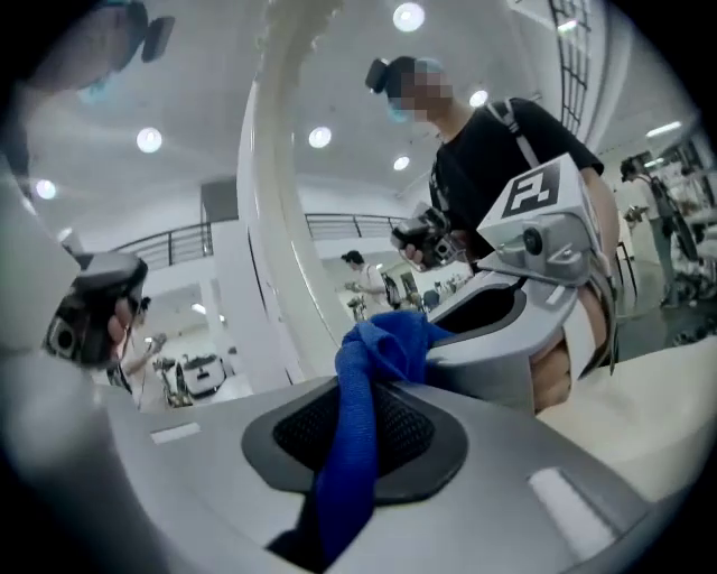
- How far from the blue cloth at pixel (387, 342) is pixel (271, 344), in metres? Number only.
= 1.116
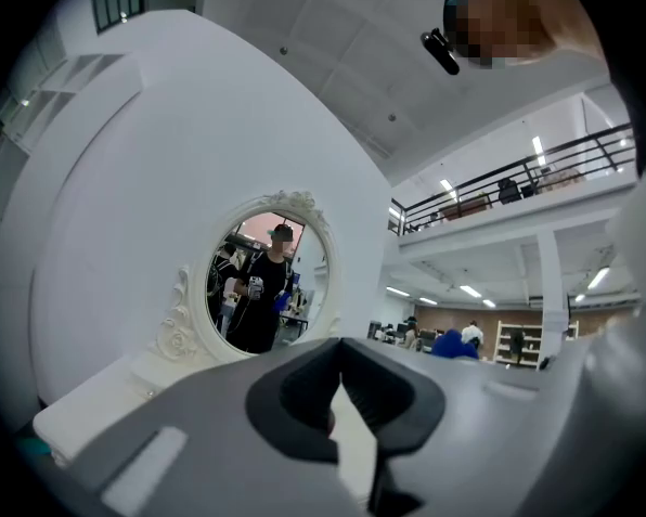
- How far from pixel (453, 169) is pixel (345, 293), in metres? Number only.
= 5.496
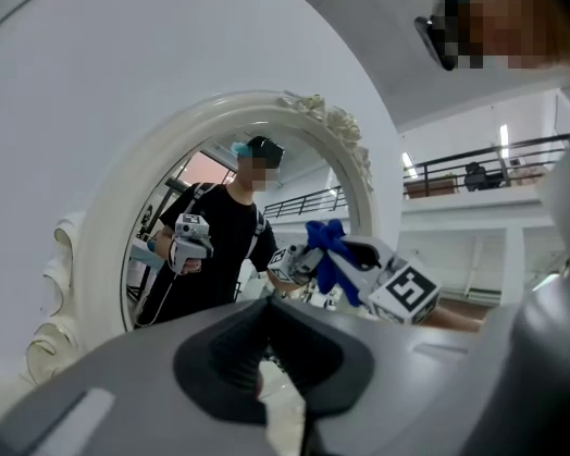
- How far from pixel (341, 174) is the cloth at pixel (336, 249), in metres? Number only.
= 0.199
